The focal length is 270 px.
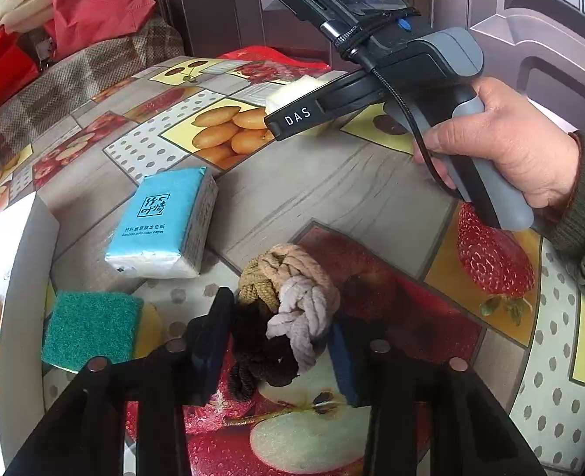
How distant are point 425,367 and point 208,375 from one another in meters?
0.067

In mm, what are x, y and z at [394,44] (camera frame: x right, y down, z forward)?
(49, -89, 95)

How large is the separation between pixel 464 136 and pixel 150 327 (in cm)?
17.7

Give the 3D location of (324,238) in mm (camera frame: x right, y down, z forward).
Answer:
(18, 0, 152)

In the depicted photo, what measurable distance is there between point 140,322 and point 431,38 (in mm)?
174

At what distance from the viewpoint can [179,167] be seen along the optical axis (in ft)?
0.685

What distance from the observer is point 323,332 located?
0.313 ft

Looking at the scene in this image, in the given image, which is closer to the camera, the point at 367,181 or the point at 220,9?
the point at 367,181

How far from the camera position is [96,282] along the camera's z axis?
13.9 cm

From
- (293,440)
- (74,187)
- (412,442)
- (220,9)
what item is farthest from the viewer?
(220,9)

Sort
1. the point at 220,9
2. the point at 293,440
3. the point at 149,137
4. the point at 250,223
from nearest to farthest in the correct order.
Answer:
the point at 293,440
the point at 250,223
the point at 149,137
the point at 220,9

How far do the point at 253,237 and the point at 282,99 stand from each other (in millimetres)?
135

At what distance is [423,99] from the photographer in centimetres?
11.5

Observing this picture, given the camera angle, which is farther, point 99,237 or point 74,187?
point 74,187

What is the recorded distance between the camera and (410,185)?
17.6 cm

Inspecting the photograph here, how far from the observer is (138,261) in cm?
12.1

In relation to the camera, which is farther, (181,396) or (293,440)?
(293,440)

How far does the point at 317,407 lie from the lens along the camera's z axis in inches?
3.82

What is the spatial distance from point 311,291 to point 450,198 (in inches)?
5.25

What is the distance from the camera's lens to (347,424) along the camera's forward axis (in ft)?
0.299

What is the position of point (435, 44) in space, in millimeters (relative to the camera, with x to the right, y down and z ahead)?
(60, -78, 77)

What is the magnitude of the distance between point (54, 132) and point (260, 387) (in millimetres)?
547

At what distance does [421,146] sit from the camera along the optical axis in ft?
0.421
